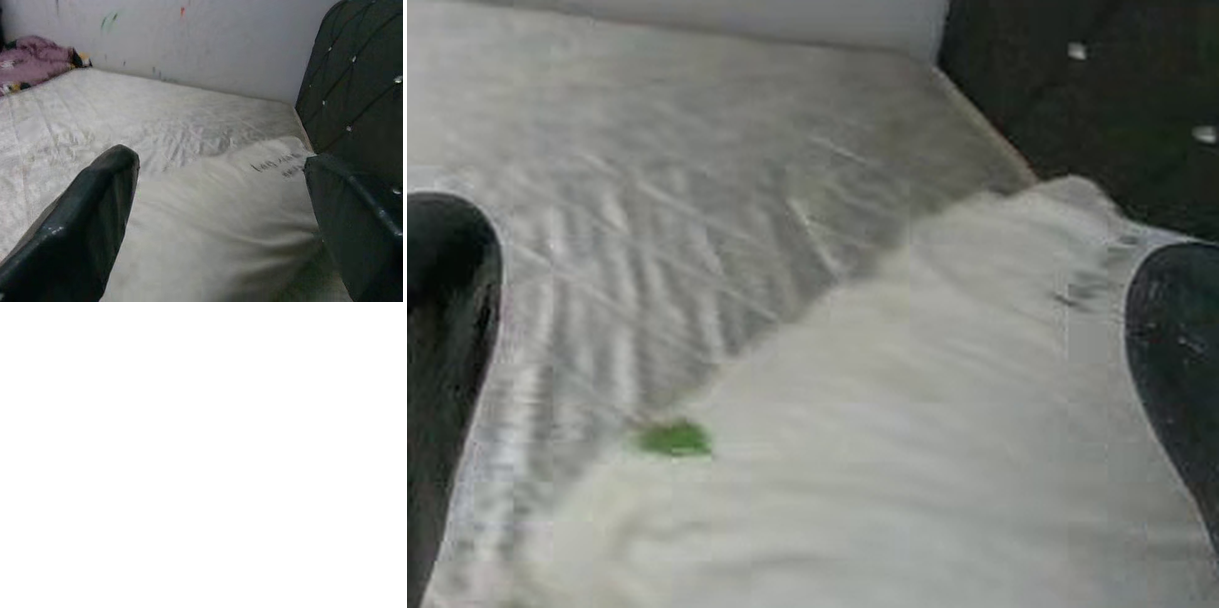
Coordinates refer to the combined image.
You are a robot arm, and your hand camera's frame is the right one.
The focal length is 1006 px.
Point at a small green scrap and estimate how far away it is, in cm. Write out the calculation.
Pixel: (677, 440)
Endpoints: (637, 437), (710, 437)
Size in the image = 710 - 637 = 73 px
Real size ≈ 4.0 cm
Depth = focal length · real size / size in the image = 1006 · 4.0 / 73 = 55.1 cm
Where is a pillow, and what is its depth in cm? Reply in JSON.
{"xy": [926, 551], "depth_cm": 44.4}
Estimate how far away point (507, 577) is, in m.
0.57
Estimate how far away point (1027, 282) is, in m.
0.64
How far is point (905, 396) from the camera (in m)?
0.53
